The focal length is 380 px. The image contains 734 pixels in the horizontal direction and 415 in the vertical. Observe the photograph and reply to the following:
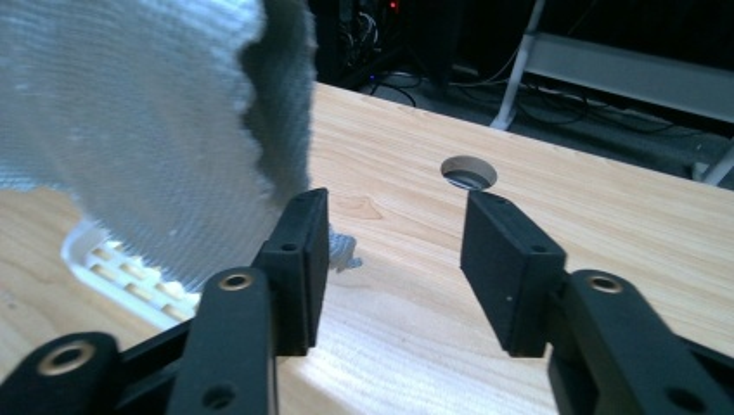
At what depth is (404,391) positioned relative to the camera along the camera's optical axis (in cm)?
19.6

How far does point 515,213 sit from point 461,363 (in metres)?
0.14

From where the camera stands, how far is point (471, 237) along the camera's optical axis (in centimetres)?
10.1

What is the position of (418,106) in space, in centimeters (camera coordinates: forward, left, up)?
(168.0, -23.5, 45.8)

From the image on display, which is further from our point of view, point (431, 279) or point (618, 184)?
point (618, 184)

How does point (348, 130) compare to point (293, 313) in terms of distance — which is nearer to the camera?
point (293, 313)

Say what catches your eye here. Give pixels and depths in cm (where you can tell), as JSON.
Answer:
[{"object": "hanging cloth", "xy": [148, 130]}, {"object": "basket", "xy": [122, 267], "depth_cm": 23.4}]

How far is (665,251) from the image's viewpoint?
0.27 meters

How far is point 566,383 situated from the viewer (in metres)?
0.07

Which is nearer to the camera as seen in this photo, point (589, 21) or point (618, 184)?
point (618, 184)

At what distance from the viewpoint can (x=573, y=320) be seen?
0.218ft

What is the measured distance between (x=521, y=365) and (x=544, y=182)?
0.569ft

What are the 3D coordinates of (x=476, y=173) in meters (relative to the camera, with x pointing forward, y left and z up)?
(0.330, -0.098, 0.031)

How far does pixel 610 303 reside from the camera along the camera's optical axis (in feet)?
0.21

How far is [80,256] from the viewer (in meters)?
0.23

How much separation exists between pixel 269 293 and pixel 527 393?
0.599 feet

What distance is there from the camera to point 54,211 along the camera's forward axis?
28.6 cm

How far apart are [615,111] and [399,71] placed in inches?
39.49
